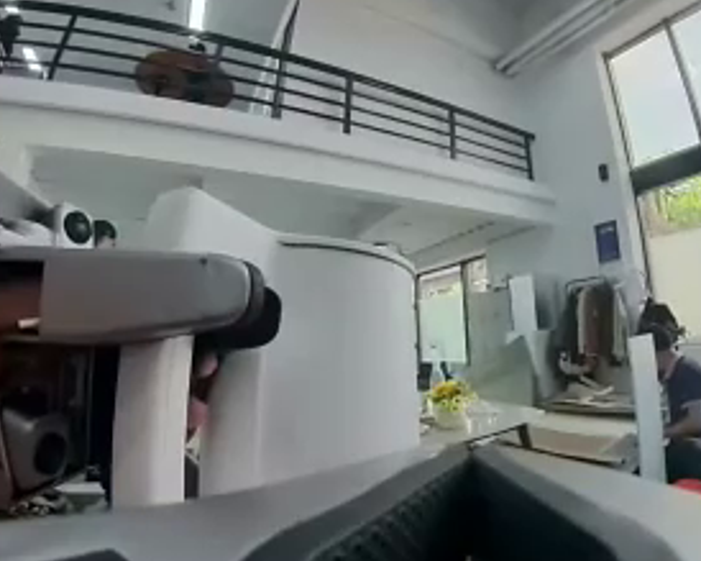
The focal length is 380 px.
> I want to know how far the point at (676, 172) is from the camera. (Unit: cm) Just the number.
253
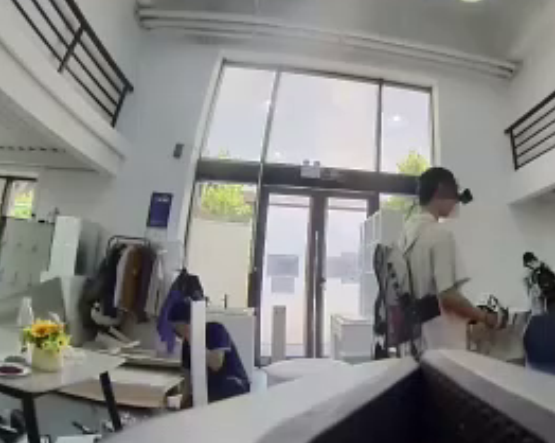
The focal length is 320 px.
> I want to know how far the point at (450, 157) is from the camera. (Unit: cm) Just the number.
363
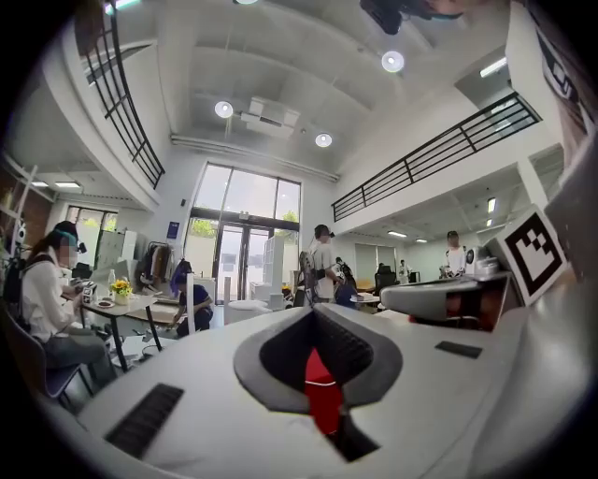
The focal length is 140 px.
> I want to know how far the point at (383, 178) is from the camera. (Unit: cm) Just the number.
306
